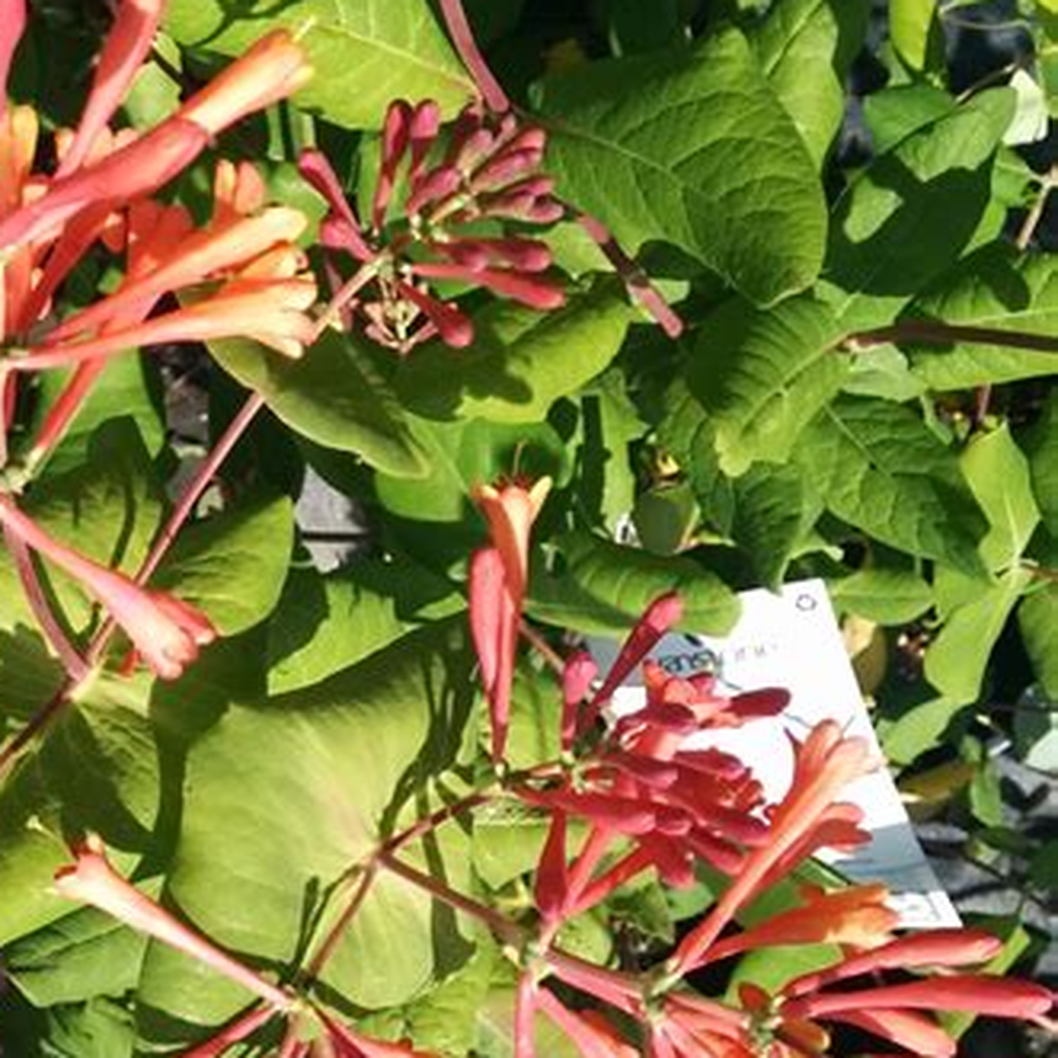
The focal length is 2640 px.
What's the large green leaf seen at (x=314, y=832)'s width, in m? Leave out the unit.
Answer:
0.056
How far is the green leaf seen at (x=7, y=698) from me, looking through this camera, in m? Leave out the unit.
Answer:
0.480
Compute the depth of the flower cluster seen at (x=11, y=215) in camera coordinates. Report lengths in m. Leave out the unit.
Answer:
0.385
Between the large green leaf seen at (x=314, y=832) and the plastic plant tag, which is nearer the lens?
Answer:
large green leaf
